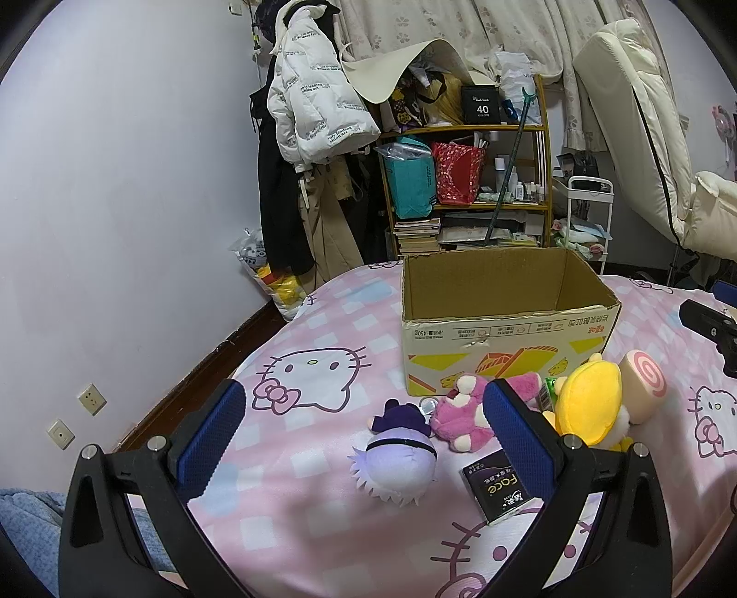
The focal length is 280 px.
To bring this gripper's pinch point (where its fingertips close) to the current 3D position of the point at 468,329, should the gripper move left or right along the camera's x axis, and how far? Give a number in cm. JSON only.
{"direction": "right", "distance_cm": 9.2}

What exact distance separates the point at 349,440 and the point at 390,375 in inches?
3.93

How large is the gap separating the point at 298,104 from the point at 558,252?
2.707 feet

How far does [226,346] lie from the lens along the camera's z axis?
1143 millimetres

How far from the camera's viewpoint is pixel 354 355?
1.285ft

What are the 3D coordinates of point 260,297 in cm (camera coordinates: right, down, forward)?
(-50.1, -1.2, 130.0)

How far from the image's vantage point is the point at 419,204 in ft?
3.509

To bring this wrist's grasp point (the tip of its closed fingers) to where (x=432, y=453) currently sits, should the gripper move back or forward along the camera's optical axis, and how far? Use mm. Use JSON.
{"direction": "forward", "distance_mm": 89}

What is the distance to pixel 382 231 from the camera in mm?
1254

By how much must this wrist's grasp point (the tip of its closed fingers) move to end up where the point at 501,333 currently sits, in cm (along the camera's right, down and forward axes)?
(12.6, -0.4, 10.9)

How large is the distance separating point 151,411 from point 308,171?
113.4 cm

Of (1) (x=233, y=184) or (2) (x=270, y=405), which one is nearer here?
(2) (x=270, y=405)

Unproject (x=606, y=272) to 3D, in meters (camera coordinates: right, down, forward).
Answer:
(1.314, -0.151, 1.123)

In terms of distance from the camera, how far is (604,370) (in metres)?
0.180

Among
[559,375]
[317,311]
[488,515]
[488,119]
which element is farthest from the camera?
[488,119]

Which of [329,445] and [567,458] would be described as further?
[329,445]

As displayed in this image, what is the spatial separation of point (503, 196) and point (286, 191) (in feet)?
2.660

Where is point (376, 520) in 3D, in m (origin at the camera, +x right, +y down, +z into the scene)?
(0.010, 0.193, 0.194)

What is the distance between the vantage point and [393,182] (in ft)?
3.427

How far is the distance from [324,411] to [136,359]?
92.1cm

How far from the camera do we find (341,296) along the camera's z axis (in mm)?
571

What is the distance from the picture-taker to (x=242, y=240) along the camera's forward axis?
1.128 metres

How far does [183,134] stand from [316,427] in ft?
3.811

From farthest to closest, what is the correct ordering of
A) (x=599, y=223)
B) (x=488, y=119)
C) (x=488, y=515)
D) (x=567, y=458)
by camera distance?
(x=599, y=223)
(x=488, y=119)
(x=488, y=515)
(x=567, y=458)

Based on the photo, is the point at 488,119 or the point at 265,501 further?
the point at 488,119

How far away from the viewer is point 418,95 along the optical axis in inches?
34.50

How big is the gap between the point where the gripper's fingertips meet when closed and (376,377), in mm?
223
